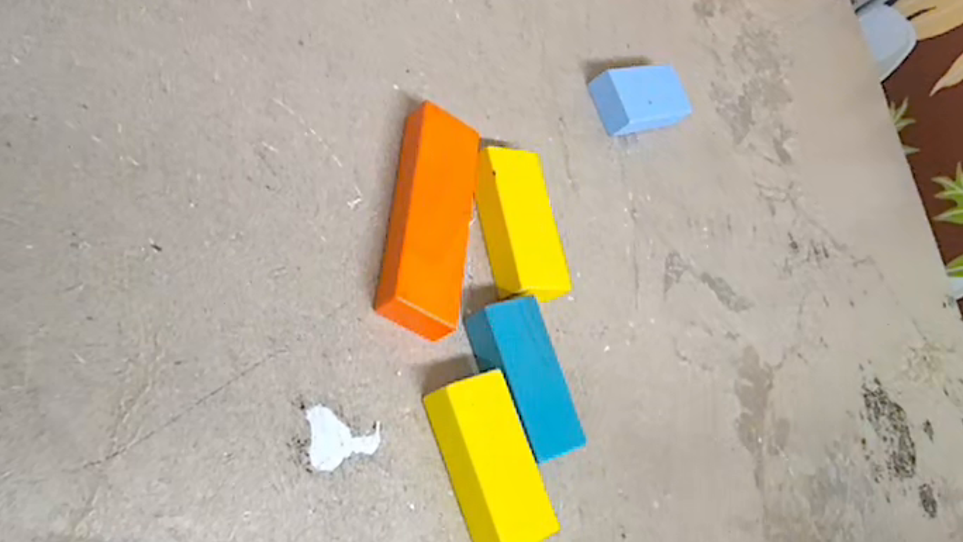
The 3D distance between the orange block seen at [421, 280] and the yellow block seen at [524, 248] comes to 60 millimeters.
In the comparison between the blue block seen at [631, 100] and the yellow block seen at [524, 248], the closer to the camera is the yellow block.
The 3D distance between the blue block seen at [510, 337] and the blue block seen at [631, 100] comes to 168 millimeters.
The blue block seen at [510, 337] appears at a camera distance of 363 millimeters.
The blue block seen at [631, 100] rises 17 millimeters from the table.
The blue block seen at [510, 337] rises 16 millimeters from the table.
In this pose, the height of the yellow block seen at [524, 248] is 18 millimeters.
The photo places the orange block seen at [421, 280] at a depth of 346 millimeters.
